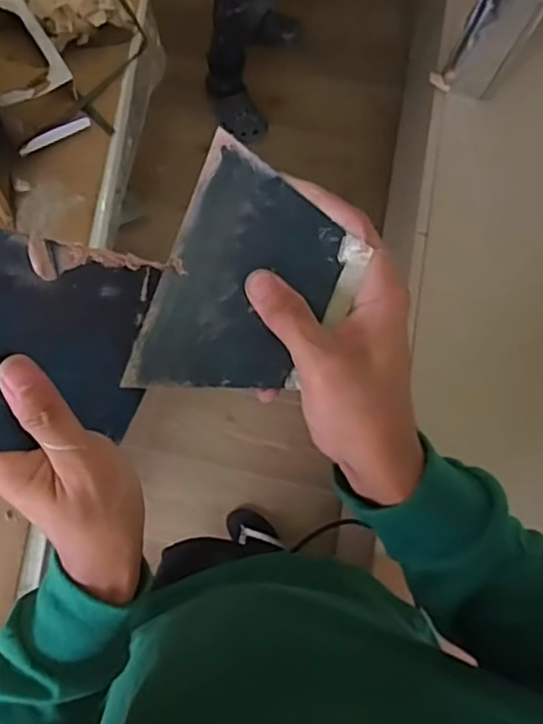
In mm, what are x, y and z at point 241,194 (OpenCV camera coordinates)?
(-19, -91, 338)

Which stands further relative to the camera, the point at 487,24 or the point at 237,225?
the point at 487,24

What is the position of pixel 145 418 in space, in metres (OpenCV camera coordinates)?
(-0.332, 0.142, 1.570)

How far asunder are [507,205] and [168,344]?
1181 millimetres

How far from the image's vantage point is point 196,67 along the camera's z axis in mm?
1841

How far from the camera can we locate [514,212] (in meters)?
1.341

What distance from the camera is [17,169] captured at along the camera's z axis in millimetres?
841

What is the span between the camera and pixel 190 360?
335 millimetres

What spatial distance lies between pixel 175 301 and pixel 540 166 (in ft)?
3.899

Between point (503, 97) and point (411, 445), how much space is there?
116.4 centimetres

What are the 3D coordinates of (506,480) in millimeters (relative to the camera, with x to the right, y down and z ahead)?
(437, 227, 1305)

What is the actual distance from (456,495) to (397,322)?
0.102 m

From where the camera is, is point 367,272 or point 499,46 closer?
point 367,272

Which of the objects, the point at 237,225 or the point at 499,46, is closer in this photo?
the point at 237,225

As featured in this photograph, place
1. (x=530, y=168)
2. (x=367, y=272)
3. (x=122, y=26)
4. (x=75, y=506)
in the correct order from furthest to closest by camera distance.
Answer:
(x=530, y=168)
(x=122, y=26)
(x=367, y=272)
(x=75, y=506)

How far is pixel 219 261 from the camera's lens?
33.9 cm

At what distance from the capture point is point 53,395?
278 mm

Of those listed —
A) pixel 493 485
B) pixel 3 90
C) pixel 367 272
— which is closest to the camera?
pixel 367 272

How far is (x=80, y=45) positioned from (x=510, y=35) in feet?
2.520

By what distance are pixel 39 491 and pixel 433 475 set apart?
203 millimetres

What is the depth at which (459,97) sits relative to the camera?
1.302 meters

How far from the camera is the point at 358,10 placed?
75.59 inches

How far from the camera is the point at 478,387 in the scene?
1333 mm
